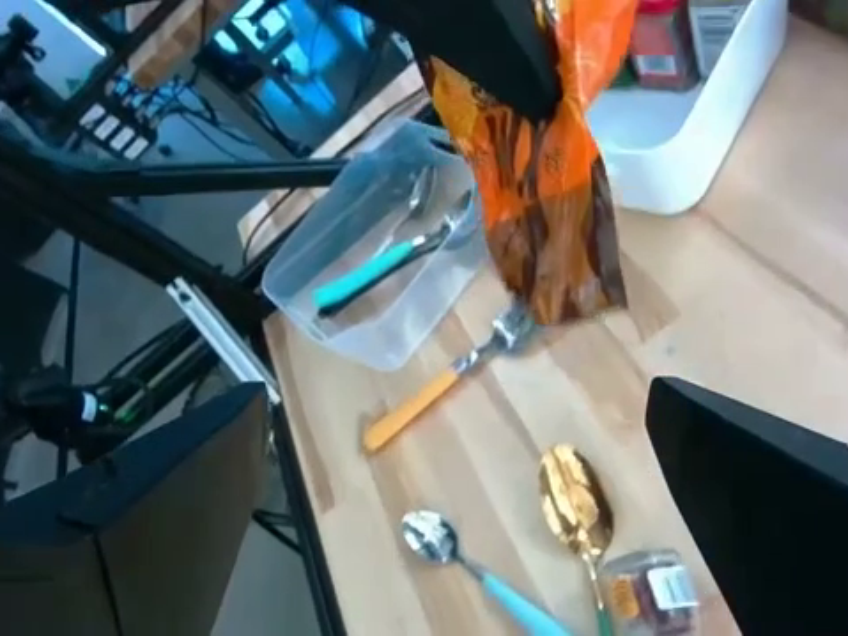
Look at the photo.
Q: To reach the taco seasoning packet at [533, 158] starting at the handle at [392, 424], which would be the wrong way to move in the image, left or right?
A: Left.
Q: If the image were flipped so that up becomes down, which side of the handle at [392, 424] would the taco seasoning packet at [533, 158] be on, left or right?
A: Right.
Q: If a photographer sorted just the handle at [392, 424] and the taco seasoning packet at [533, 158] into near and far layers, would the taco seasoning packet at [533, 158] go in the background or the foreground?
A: The foreground.
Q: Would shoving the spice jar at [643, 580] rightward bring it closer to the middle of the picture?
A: No.
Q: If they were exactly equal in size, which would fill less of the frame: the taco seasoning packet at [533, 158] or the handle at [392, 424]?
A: The handle.
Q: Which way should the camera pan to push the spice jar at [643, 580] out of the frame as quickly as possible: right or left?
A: Left.
